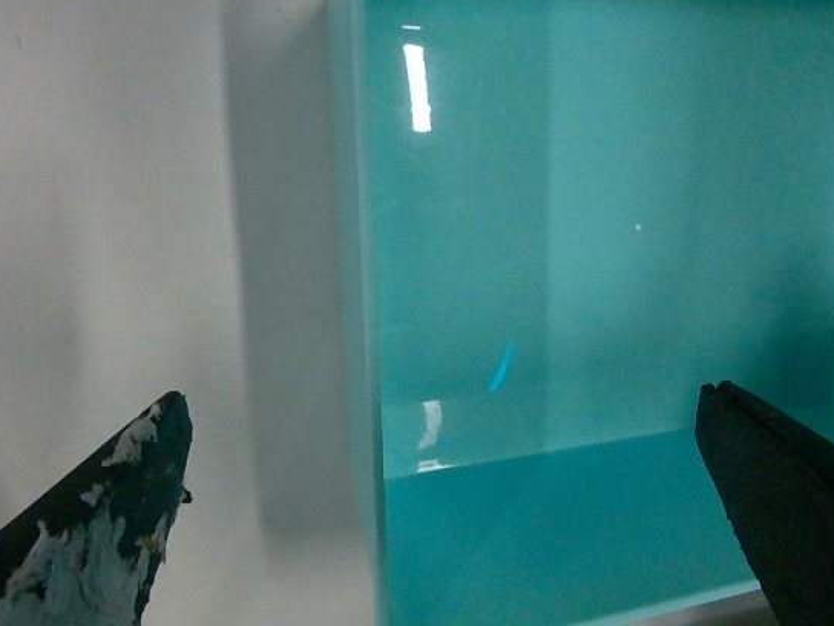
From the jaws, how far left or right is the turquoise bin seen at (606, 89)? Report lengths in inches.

right: 3.6 in

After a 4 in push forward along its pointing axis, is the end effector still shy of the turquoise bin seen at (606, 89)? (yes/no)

yes

